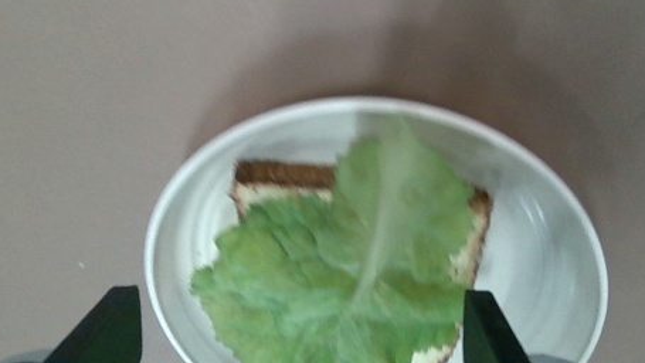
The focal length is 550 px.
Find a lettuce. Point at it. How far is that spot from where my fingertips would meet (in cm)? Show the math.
Where the fingertips would meet: pixel (307, 304), depth ≈ 16.4 cm
Lettuce: pixel (322, 294), depth ≈ 20.7 cm
Forward = object depth − fingertip depth = 20.7 − 16.4 = 4.3 cm
Right of the fingertips ≈ 0.3 cm
Down from the fingertips ≈ 1.2 cm
Total distance = √(forward² + right² + down²) = √(4.3² + 0.3² + 1.2²) = 4.5 cm
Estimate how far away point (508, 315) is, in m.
0.255
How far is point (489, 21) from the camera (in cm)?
20.6
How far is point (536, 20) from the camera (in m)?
0.204
